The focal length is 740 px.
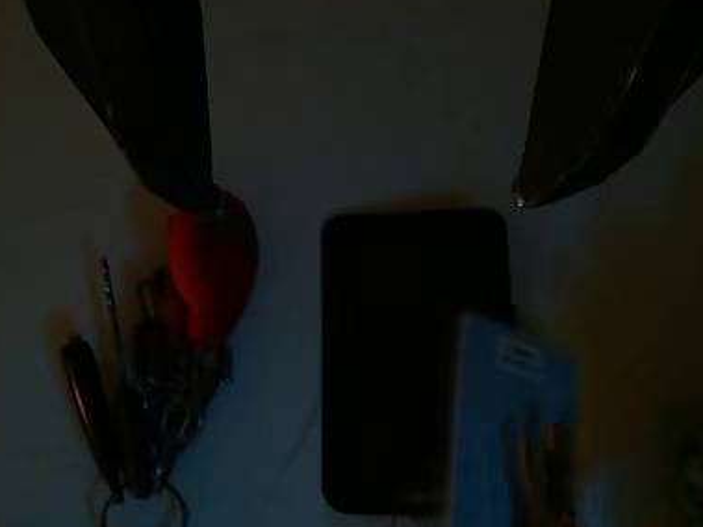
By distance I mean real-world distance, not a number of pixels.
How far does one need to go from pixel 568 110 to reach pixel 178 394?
0.607 feet

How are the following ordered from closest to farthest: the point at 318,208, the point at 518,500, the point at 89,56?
the point at 89,56
the point at 518,500
the point at 318,208

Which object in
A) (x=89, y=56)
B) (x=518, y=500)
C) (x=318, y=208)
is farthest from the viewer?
(x=318, y=208)

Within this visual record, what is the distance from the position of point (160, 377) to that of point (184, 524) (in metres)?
0.05

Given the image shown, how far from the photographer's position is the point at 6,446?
23.8cm

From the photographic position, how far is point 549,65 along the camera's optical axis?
0.334 feet

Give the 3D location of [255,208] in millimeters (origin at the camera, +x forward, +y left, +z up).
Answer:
(280, 37, 21)

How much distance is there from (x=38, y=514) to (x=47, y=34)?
0.21 m

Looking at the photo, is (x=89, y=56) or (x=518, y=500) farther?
(x=518, y=500)

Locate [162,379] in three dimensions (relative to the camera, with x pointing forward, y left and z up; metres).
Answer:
(0.245, 0.064, -0.039)

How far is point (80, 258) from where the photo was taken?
25.7cm

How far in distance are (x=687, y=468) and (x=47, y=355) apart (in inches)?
9.14

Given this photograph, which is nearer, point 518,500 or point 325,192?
point 518,500

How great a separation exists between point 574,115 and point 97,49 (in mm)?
56

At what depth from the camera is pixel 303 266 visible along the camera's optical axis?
28.0 cm

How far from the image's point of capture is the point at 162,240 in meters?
0.27

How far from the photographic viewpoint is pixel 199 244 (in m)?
0.24

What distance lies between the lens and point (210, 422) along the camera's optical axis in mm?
258

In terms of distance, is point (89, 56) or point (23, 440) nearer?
point (89, 56)

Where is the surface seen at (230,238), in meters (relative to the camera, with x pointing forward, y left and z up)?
(0.254, 0.042, 0.009)

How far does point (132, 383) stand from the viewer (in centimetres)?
24.4

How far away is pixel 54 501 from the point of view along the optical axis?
0.24 m

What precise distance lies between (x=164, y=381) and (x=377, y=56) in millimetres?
159
